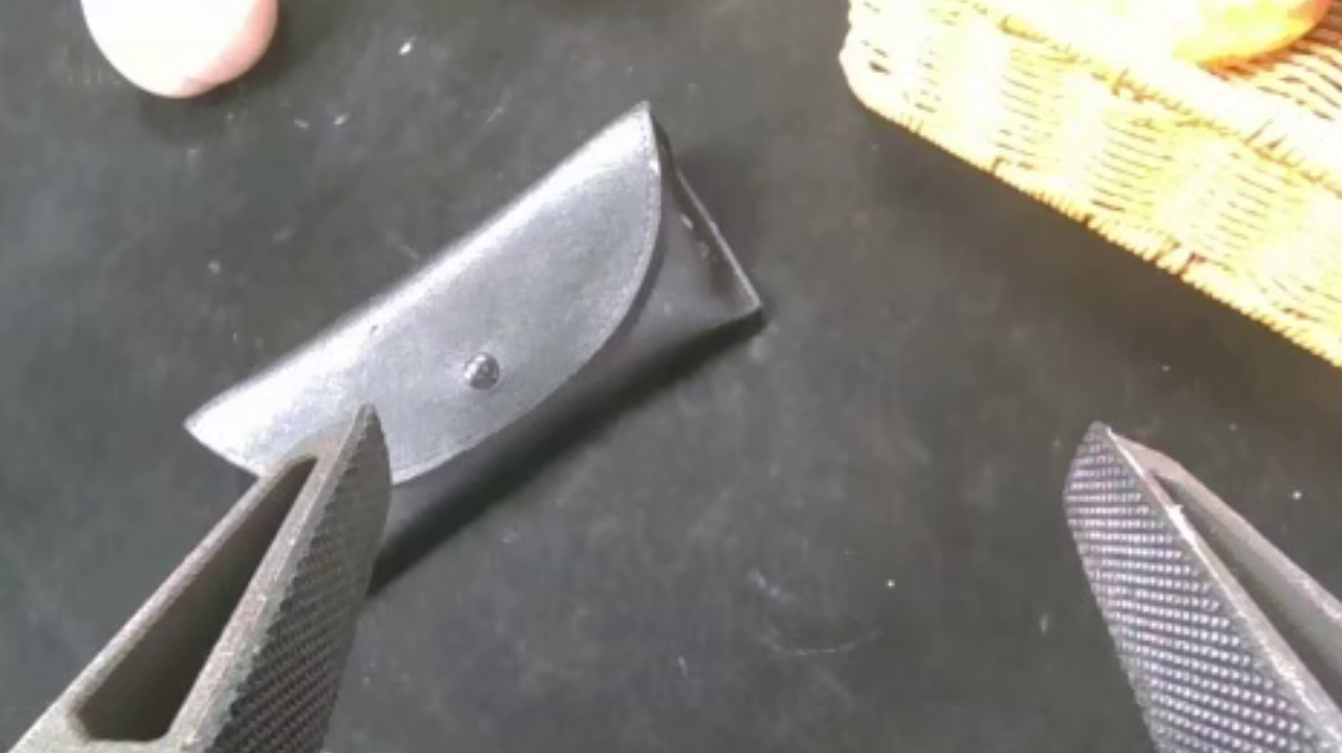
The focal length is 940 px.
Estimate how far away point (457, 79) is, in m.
0.343
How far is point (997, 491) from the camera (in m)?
0.260
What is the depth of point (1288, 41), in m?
0.263
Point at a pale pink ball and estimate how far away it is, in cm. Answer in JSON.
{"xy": [180, 21], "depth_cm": 33.8}
